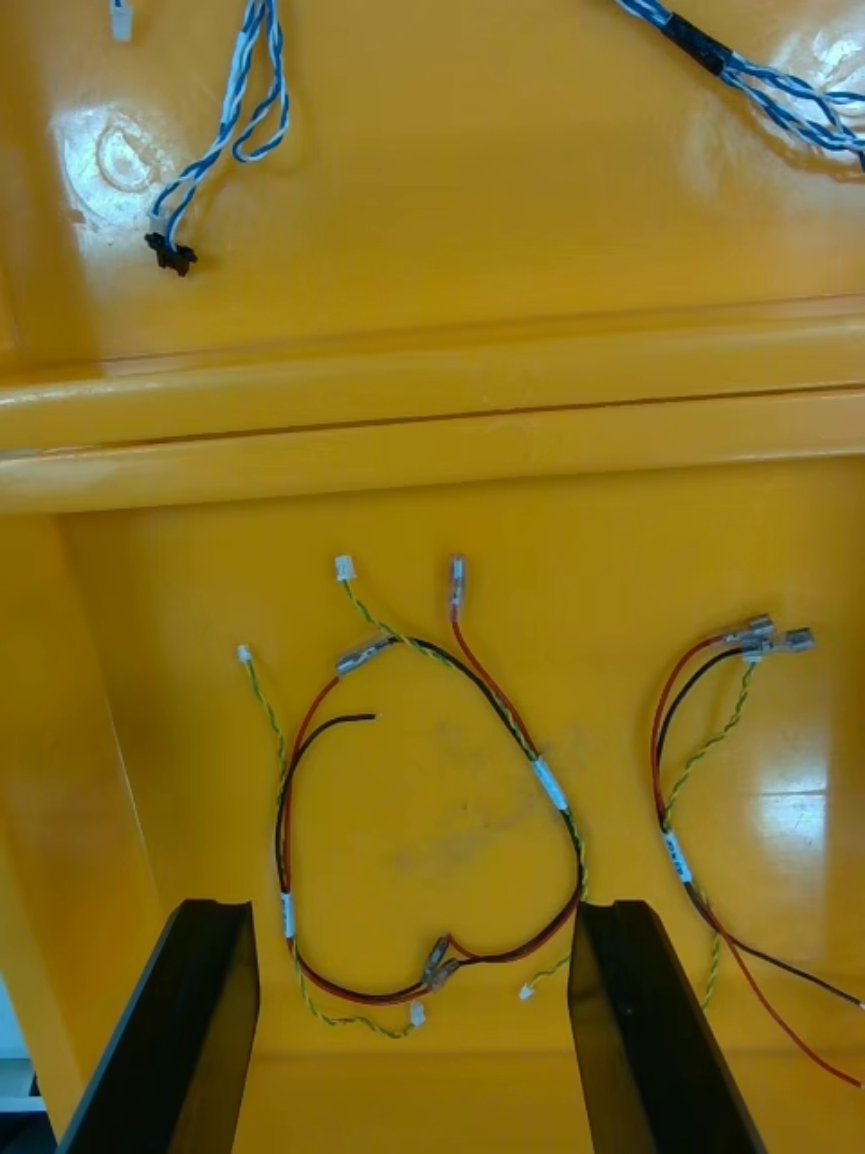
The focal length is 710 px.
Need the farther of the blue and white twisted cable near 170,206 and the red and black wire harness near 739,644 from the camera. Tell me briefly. Probably the red and black wire harness.
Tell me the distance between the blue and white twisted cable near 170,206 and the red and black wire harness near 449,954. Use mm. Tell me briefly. Somewhere around 295 mm.
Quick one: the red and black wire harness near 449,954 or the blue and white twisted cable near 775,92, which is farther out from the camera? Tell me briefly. The red and black wire harness is further.
